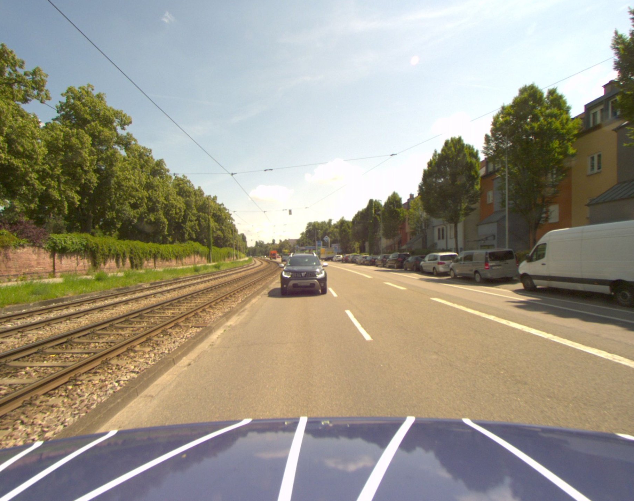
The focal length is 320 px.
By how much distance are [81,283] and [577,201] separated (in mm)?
29117

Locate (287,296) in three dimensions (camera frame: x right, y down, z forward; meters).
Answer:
(-1.23, 1.88, 12.77)

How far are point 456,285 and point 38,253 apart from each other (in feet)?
79.6

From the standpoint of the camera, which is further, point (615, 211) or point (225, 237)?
point (225, 237)

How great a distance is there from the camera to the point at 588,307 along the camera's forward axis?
36.0 feet

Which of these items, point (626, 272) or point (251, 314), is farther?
point (626, 272)

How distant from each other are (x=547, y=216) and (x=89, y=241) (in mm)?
33692

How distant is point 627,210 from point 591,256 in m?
7.61

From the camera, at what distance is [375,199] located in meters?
61.8

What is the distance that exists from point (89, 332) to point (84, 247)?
61.8 feet

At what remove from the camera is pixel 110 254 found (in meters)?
25.1

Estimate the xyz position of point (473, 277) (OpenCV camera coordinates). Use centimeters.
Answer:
(918, 160, 1913)

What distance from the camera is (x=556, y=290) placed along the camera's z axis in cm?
1280

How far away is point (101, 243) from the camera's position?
935 inches

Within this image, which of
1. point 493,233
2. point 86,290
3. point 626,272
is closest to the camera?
point 626,272

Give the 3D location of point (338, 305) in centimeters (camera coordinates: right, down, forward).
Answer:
(65, 180, 1035)

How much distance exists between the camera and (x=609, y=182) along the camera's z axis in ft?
64.2

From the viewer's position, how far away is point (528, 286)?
14.4 m

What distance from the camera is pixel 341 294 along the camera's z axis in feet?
42.7

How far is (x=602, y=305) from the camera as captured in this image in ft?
36.1

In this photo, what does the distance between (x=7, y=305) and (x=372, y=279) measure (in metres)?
16.0

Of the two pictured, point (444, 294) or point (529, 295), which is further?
point (529, 295)

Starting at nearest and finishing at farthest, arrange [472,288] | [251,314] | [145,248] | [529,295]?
[251,314] → [529,295] → [472,288] → [145,248]
